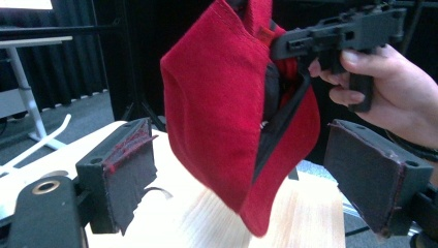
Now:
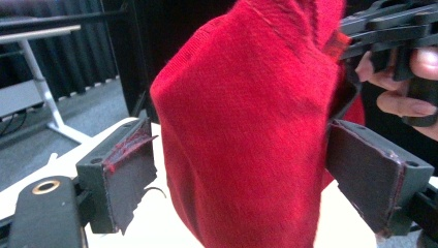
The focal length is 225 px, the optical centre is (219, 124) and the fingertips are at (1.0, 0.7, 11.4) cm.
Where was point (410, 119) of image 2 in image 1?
[353, 107]
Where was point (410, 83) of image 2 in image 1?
[349, 79]
